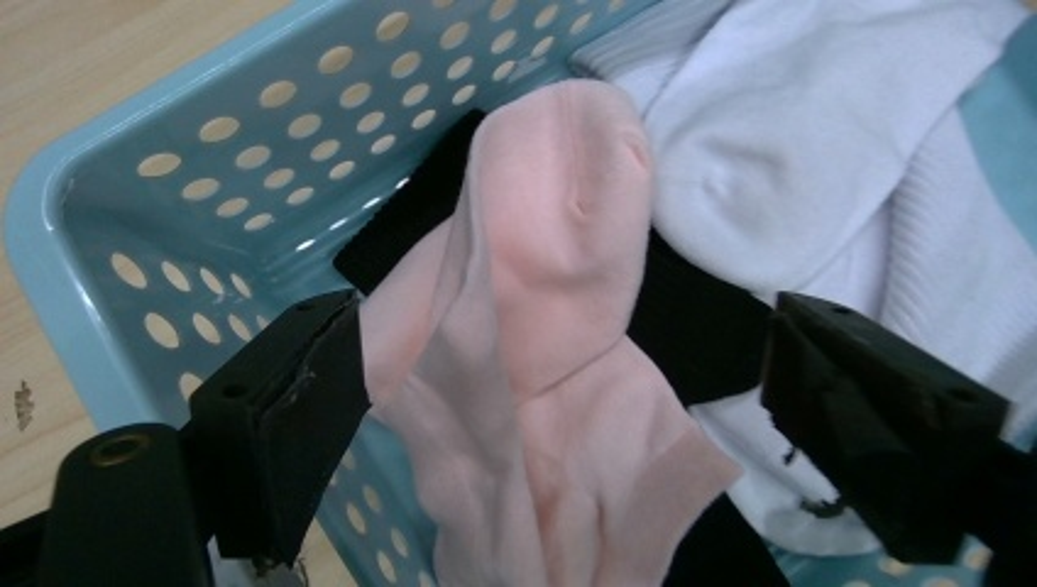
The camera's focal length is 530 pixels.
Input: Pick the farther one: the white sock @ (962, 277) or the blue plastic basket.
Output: Farther: the white sock
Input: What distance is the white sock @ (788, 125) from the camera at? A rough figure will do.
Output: Roughly 6 inches from the viewpoint.
